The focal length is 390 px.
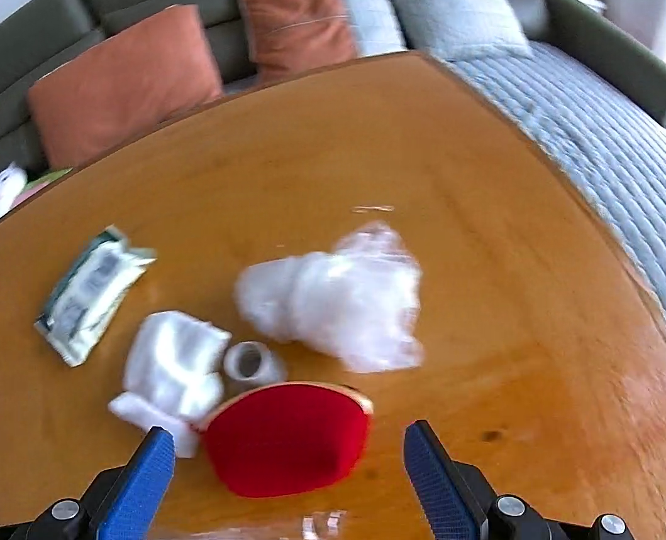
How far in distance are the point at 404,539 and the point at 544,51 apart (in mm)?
1372

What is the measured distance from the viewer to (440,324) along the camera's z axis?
9.19 inches

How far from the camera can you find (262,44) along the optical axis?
890mm

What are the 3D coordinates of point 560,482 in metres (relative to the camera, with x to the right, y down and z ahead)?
(0.136, 0.114, 0.168)

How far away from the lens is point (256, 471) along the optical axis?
0.540 feet

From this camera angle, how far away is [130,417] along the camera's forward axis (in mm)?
198

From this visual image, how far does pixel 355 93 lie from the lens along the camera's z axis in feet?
1.303

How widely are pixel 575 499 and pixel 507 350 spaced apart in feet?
0.339

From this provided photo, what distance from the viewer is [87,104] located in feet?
2.727

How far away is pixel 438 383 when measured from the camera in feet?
0.697

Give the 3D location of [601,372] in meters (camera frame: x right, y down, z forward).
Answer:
(0.179, 0.057, 0.202)

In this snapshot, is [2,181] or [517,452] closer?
[517,452]

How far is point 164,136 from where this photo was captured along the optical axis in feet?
1.330

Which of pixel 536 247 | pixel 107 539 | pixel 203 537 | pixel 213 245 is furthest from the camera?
pixel 213 245

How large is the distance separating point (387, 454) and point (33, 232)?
17.66 inches

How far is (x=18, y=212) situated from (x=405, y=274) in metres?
0.505

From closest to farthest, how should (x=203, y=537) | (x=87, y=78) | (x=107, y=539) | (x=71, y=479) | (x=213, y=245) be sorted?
1. (x=107, y=539)
2. (x=203, y=537)
3. (x=71, y=479)
4. (x=213, y=245)
5. (x=87, y=78)

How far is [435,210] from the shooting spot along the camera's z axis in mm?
287

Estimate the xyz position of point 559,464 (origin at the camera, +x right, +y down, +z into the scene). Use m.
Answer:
(0.136, 0.105, 0.174)

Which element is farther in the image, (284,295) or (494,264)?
(494,264)

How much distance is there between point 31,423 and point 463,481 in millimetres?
313

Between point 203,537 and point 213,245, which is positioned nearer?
point 203,537

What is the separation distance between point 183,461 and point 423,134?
0.334 meters
